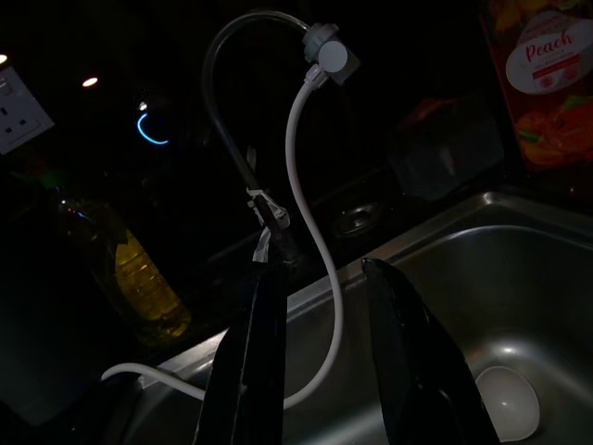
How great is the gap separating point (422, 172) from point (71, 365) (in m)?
0.488

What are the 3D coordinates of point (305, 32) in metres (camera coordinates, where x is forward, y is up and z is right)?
(0.365, 0.179, 0.010)

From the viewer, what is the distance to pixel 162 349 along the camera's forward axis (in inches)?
18.99

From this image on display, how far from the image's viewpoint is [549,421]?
1.258 feet

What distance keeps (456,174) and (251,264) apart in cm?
30.0

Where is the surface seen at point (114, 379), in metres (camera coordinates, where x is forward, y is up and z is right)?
(0.465, -0.203, -0.224)

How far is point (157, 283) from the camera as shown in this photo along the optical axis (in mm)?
479

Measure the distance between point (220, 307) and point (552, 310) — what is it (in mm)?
387

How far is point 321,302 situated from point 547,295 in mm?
241

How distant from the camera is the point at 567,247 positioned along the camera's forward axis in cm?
34.7

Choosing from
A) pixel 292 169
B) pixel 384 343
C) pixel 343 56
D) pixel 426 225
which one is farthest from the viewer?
pixel 426 225

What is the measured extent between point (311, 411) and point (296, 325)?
0.114m

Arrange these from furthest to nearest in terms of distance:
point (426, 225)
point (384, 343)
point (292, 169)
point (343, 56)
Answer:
1. point (426, 225)
2. point (292, 169)
3. point (343, 56)
4. point (384, 343)

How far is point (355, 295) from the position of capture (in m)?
0.447

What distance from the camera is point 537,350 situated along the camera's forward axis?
426 millimetres

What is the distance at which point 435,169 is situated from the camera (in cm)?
46.5

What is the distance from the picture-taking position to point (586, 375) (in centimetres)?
38.4

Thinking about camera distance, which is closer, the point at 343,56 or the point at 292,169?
the point at 343,56

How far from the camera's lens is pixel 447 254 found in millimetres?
442

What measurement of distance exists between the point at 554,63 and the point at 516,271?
0.212m

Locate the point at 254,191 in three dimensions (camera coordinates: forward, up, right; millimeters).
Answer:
(469, 31, -51)

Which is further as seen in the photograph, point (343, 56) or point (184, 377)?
point (184, 377)

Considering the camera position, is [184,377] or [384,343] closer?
[384,343]
